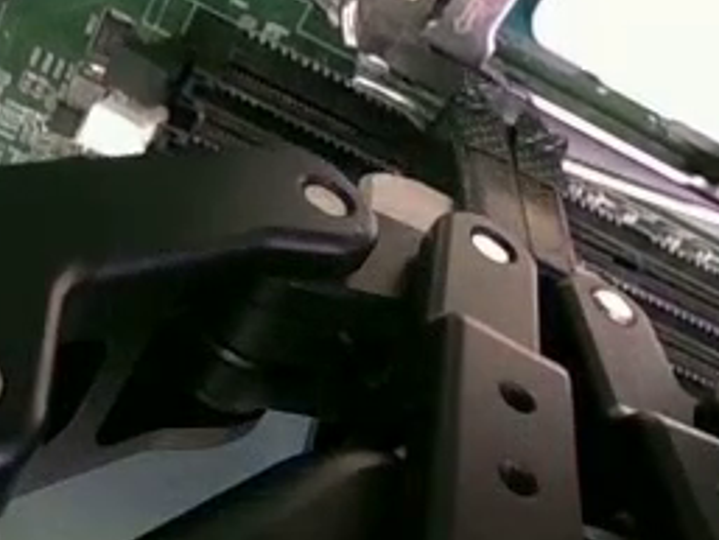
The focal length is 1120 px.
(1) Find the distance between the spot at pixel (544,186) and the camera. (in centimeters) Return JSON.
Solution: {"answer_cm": 14.4}
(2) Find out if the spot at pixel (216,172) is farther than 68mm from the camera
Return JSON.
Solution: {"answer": true}
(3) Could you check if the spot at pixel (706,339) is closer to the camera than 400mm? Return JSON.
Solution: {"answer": true}
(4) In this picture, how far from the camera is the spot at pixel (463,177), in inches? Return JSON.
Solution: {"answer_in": 5.4}
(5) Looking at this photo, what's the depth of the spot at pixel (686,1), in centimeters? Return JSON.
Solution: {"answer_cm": 13.8}
